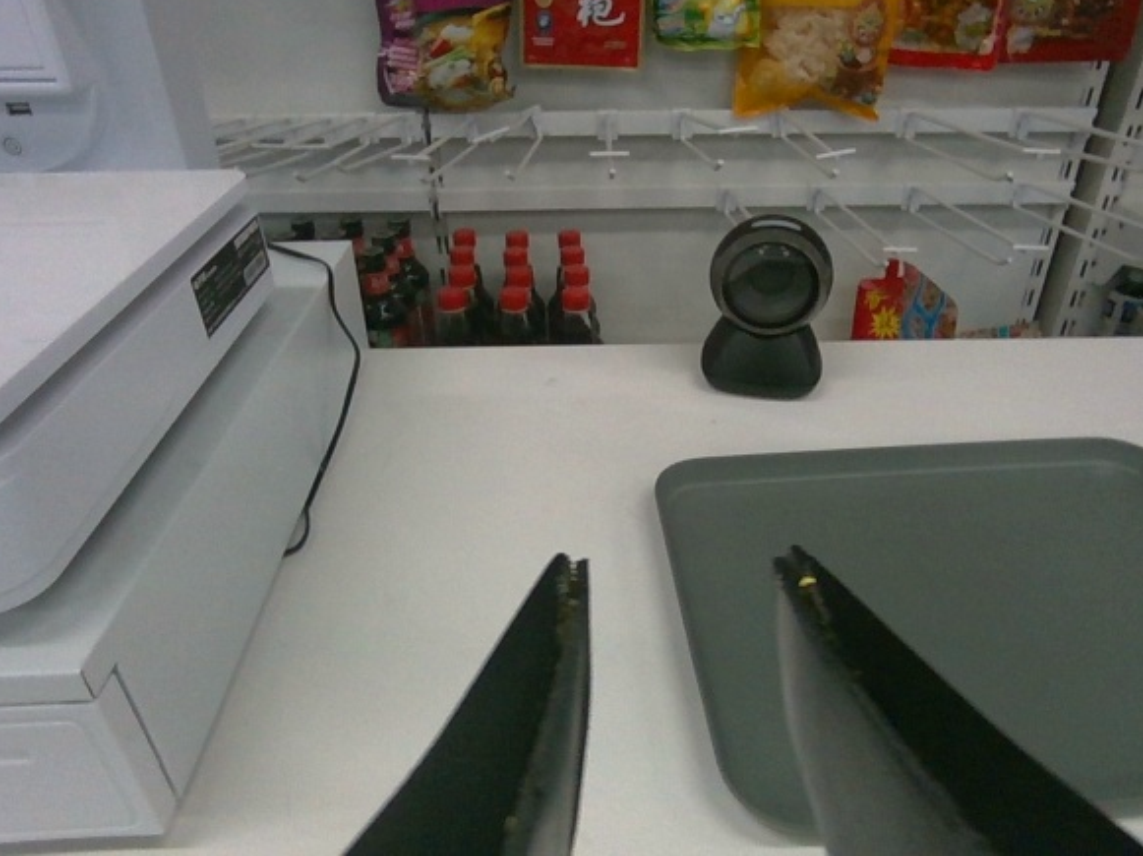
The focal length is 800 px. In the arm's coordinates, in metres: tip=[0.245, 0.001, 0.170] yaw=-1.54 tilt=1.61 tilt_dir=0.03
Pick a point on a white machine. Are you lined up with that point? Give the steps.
White machine: pixel (97, 406)
Spot straight below the gripper: below the picture
Offset right in the picture ~ -0.195 m
Offset up in the picture ~ 0.178 m
Picture right, in the arm's axes = (cos(yaw), sin(yaw)) = (cos(-1.54), sin(-1.54)) = (0.031, -1.000)
Picture up, in the arm's axes = (-sin(yaw), cos(yaw)) = (1.000, 0.031)
Move = offset right * picture right + offset up * picture up = -0.195 * (0.031, -1.000) + 0.178 * (1.000, 0.031) = (0.172, 0.201) m
Target = tip + move = (0.245, 0.001) + (0.172, 0.201) = (0.417, 0.202) m
Length of the move = sqrt(0.172**2 + 0.201**2) = 0.265 m
Lined up (within 0.02 m)? 0.265 >= 0.02, so no
